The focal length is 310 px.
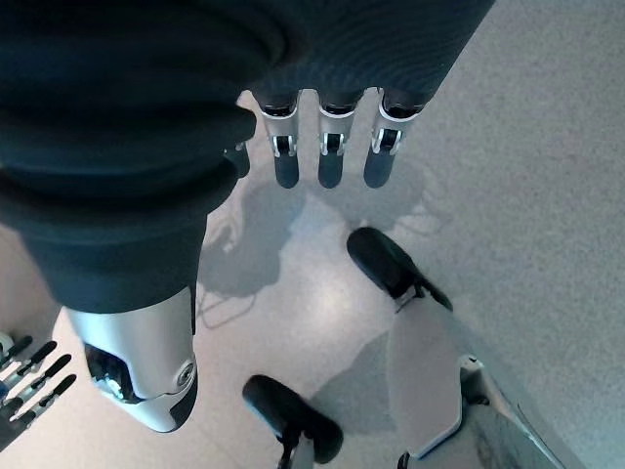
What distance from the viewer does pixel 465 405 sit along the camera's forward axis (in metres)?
0.150

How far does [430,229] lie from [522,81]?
0.802ft

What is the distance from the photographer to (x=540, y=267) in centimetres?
46.1

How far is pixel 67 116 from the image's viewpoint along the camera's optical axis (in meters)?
0.049

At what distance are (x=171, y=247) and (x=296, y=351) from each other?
0.518 metres

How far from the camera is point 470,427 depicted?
13.5 cm

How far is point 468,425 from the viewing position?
0.449 feet

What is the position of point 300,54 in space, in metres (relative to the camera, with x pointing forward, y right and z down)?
(0.074, 0.000, -0.047)

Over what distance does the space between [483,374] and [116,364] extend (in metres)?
0.177

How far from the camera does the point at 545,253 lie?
1.505 feet

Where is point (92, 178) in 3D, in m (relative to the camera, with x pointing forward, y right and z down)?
(0.056, -0.038, -0.013)

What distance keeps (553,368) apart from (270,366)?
44.8cm

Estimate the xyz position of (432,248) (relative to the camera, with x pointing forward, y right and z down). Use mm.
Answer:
(497, 214, -2)

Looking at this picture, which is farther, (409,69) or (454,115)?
(454,115)

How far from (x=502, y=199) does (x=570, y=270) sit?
140 mm

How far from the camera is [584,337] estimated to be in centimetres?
45.3

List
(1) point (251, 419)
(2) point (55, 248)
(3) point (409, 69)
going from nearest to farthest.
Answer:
(2) point (55, 248), (3) point (409, 69), (1) point (251, 419)

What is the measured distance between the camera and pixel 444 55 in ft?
0.267

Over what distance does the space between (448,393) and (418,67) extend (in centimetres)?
14.9

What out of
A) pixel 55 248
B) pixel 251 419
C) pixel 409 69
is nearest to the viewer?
pixel 55 248

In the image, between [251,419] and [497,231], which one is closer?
[497,231]

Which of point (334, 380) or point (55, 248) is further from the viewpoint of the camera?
point (334, 380)

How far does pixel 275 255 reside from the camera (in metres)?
0.558
